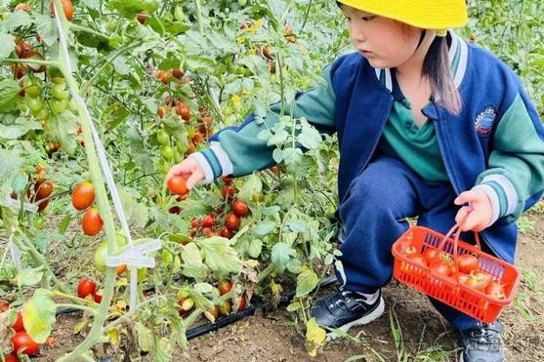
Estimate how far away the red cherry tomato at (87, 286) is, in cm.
139.4
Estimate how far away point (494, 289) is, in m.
1.478
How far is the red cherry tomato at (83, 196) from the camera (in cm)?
100.7
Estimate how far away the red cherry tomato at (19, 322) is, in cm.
119.2
